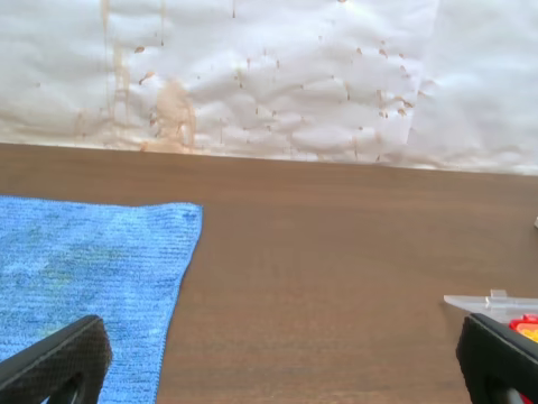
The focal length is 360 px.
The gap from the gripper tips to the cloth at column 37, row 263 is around 34 cm.
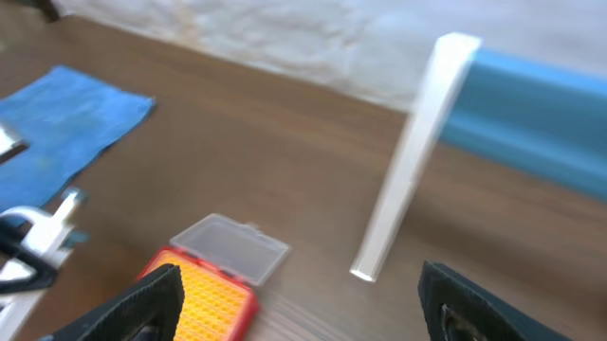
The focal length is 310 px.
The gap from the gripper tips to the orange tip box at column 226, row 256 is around 34 cm.
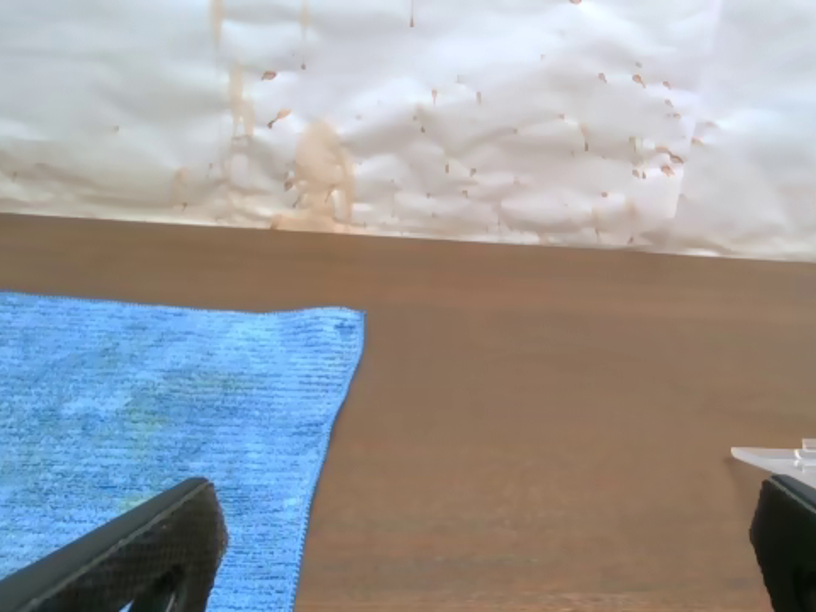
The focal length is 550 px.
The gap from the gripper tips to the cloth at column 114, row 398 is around 34 cm.
